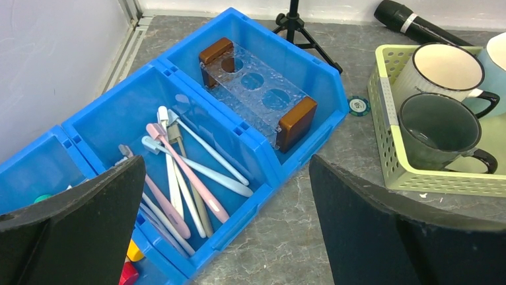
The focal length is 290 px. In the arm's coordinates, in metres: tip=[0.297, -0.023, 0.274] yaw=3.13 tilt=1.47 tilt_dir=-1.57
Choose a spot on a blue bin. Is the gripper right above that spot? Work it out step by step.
Blue bin: at (49, 166)
Going straight down, the gripper lands at: (240, 253)
Offset right in the picture ≈ -0.243 m
Offset up in the picture ≈ 0.095 m
Picture right, in the arm's axes = (cos(yaw), sin(yaw)) = (cos(3.13), sin(3.13)) = (-1.000, 0.012)
Picture up, in the arm's axes = (-sin(yaw), cos(yaw)) = (-0.012, -1.000)
Move = offset right * picture right + offset up * picture up = -0.243 * (-1.000, 0.012) + 0.095 * (-0.012, -1.000) = (0.242, -0.098) m
Goal = tip + move = (0.297, -0.023) + (0.242, -0.098) = (0.539, -0.121) m
Length of the move = sqrt(0.242^2 + (-0.098)^2) = 0.261 m
Lined up (within 0.02 m)? 0.261 >= 0.02, so no
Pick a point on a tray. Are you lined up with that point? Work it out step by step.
Tray: at (403, 178)
Going straight down, the gripper lands at: (240, 253)
Offset right in the picture ≈ 0.207 m
Offset up in the picture ≈ 0.073 m
Picture right, in the arm's axes = (cos(yaw), sin(yaw)) = (cos(3.13), sin(3.13)) = (-1.000, 0.012)
Picture up, in the arm's axes = (-sin(yaw), cos(yaw)) = (-0.012, -1.000)
Move = offset right * picture right + offset up * picture up = 0.207 * (-1.000, 0.012) + 0.073 * (-0.012, -1.000) = (-0.208, -0.071) m
Goal = tip + move = (0.297, -0.023) + (-0.208, -0.071) = (0.089, -0.094) m
Length of the move = sqrt((-0.208)^2 + (-0.071)^2) = 0.220 m
Lined up (within 0.02 m)? 0.220 >= 0.02, so no
